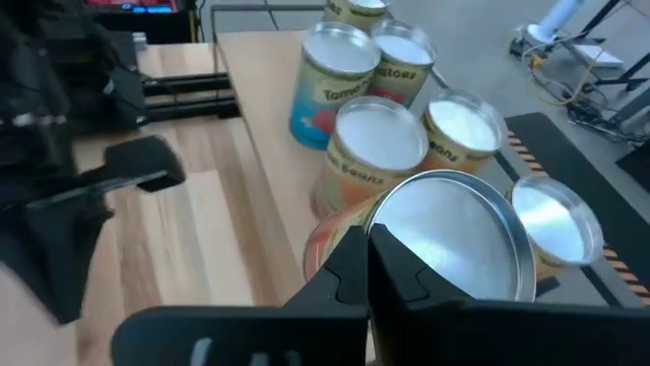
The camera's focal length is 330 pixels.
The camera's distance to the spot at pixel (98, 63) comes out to 392 millimeters.
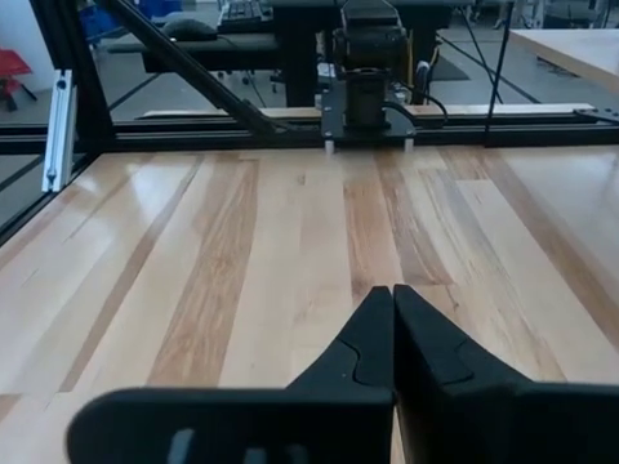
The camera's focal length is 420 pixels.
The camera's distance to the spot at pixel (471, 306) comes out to 311 millimeters.
